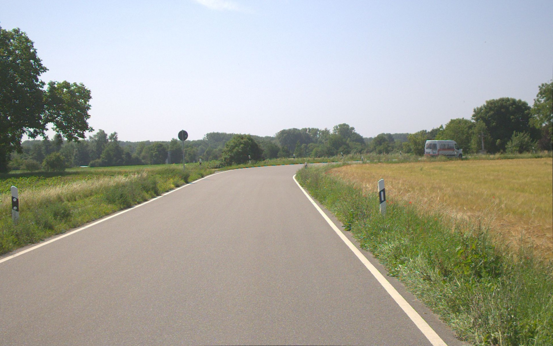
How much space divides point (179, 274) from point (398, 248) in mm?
3194

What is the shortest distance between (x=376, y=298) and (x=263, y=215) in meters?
14.5

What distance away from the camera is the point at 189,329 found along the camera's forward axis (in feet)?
28.6

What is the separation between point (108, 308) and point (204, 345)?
228 centimetres

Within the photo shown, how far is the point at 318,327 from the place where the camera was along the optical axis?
8.85m

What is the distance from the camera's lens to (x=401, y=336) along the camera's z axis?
849 centimetres

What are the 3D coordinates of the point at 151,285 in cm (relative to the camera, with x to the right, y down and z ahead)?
(-146, 136, 1171)

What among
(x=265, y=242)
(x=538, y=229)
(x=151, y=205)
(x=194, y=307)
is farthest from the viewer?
(x=151, y=205)

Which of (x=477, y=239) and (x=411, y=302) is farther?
(x=477, y=239)

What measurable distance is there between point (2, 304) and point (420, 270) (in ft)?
15.5

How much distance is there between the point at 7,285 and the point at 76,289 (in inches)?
39.5

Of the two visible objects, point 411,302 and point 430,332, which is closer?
point 430,332

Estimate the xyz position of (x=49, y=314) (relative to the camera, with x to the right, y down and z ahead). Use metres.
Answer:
(-2.24, 1.43, 9.79)

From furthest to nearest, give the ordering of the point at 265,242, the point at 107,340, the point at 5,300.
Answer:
the point at 265,242 > the point at 5,300 > the point at 107,340

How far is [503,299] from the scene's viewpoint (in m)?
8.68

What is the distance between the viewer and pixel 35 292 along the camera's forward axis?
11433 mm

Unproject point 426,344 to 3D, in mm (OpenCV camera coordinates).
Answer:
(1242, 1424, 8093)

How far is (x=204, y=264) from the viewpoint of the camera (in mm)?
14032

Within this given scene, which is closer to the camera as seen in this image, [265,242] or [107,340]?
[107,340]

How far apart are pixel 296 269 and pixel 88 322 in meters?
4.61

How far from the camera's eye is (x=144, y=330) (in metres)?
8.68

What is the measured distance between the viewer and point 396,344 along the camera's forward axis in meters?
8.14

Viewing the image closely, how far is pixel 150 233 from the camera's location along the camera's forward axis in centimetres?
1970
